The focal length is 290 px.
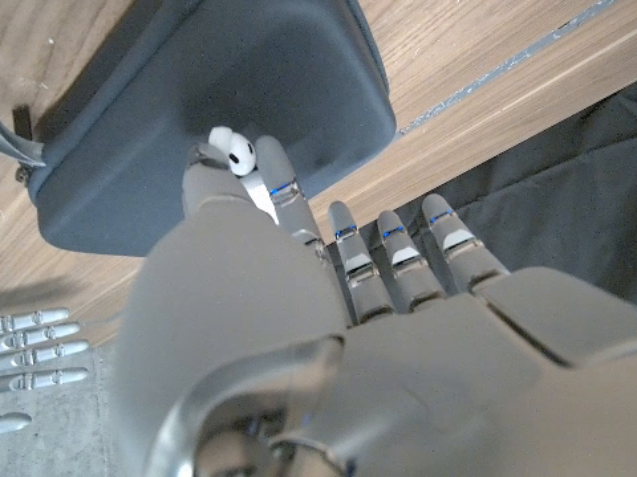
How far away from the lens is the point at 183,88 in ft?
0.43

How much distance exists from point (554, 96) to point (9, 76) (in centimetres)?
57.3

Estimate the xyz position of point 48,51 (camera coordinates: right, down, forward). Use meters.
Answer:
(-0.148, -0.095, 0.166)

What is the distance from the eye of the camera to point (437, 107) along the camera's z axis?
0.34m

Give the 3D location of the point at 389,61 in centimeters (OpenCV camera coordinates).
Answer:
(6.1, -14.0, 25.6)

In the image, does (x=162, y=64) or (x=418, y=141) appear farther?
(x=418, y=141)

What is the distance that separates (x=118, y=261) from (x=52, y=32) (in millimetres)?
292

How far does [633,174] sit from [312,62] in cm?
60.1

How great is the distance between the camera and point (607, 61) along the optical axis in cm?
38.2

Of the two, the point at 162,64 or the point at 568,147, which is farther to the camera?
the point at 568,147

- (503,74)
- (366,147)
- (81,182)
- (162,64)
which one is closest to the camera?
(162,64)

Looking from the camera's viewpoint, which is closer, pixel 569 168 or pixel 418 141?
pixel 418 141

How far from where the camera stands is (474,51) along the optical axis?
0.28 meters

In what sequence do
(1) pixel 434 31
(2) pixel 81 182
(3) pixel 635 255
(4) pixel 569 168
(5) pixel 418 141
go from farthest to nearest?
(4) pixel 569 168, (3) pixel 635 255, (5) pixel 418 141, (1) pixel 434 31, (2) pixel 81 182

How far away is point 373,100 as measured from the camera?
0.17m

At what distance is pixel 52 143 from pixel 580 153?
693 millimetres

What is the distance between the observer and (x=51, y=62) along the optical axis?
0.17 metres

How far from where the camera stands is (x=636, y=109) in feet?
1.58

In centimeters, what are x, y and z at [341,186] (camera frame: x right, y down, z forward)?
(3.5, -7.1, 43.5)

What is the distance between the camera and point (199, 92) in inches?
5.13

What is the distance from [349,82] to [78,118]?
0.472 feet

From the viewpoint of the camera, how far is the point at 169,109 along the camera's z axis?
13.5cm

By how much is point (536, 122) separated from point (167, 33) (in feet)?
1.79
